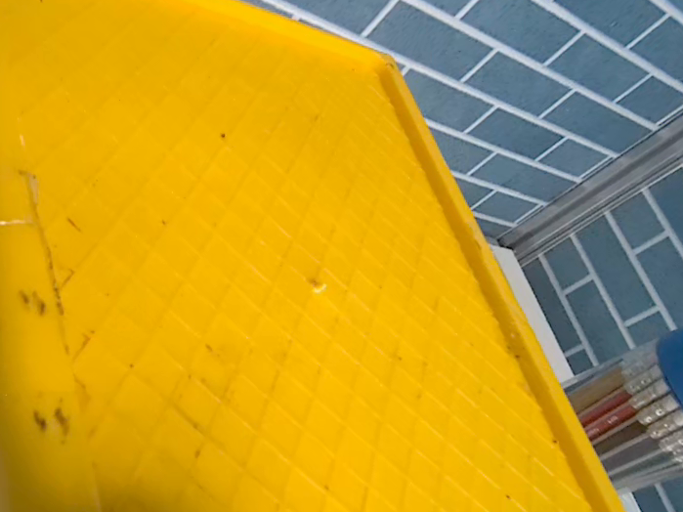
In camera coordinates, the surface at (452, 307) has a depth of 22.0 cm.
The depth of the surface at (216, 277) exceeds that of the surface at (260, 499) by 2.3 cm.
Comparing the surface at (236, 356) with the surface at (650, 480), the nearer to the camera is the surface at (236, 356).
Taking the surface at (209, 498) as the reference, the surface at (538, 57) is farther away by 52.5 cm.
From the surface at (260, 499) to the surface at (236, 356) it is 3.0 cm.
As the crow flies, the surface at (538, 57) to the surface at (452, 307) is 47.6 cm.
